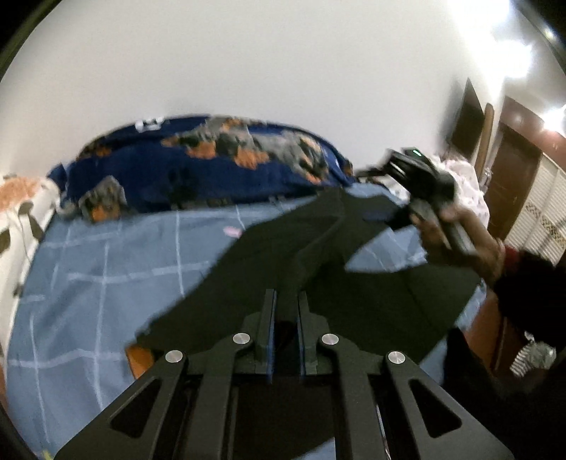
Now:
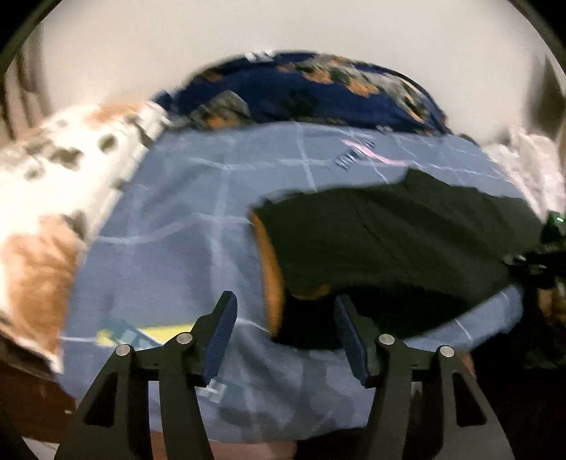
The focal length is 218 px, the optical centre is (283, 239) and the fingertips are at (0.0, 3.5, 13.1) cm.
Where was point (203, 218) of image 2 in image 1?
[84, 355]
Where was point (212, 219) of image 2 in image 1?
[91, 356]
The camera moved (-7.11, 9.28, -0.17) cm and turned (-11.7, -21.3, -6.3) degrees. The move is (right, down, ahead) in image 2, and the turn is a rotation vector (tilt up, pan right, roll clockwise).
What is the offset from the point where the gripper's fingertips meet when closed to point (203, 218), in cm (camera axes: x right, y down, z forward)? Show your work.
In image 1: (84, 355)
Lens distortion: too large to triangulate
Depth ≈ 23.8 cm
Right of the camera ≈ -9.2 cm
Down from the camera ≈ -2.4 cm
From the fingertips = (right, down, depth) − fingertips = (-9.2, -2.4, 23.8) − (0.0, 3.5, 13.1) = (-9.2, -5.9, 10.7) cm
Between the fingers? no
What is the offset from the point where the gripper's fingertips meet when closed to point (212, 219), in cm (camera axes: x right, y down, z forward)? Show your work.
In image 1: (91, 356)
Lens distortion: too large to triangulate
Depth ≈ 23.6 cm
Right of the camera ≈ -8.1 cm
Down from the camera ≈ -2.3 cm
From the fingertips = (right, down, depth) − fingertips = (-8.1, -2.3, 23.6) − (0.0, 3.5, 13.1) = (-8.1, -5.8, 10.5) cm
Between the fingers? no
